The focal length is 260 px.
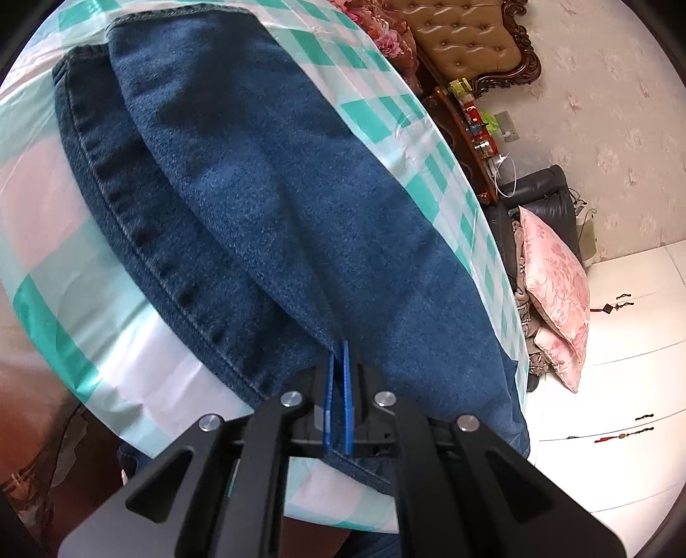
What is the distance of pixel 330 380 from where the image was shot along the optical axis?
9.5cm

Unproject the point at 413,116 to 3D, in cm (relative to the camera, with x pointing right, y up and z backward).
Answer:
(12.2, 28.7, -37.8)

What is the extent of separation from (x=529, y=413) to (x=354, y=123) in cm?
150.3

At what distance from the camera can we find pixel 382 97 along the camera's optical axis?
0.309m

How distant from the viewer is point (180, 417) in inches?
3.47

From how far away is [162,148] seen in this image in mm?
88

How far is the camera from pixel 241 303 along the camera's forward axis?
0.112 meters

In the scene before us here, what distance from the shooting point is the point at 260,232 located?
4.79 inches

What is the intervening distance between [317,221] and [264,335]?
0.080 m

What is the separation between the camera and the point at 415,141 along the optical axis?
1.119ft

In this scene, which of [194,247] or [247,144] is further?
[247,144]

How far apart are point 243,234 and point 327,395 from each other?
80 millimetres

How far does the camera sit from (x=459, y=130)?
2.814ft

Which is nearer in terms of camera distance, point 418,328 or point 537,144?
point 418,328

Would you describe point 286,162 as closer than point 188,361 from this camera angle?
No

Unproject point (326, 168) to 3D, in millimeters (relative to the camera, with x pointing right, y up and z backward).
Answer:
(-11, 83, -179)

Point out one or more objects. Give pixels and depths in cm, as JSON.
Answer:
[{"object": "teal-and-white checked cloth", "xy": [386, 116], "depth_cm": 29.6}]

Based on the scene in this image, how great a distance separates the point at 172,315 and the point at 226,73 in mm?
152
